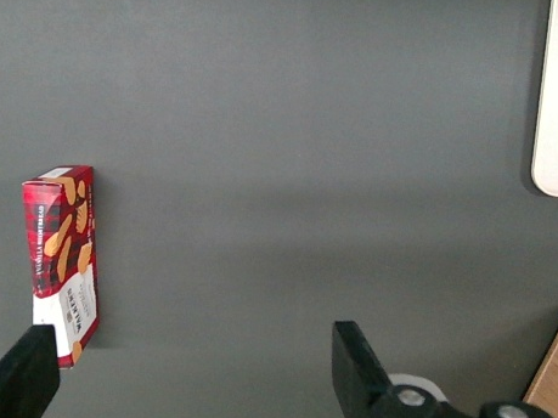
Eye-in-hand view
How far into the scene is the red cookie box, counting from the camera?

In camera coordinates, the red cookie box has a depth of 45.4 cm.

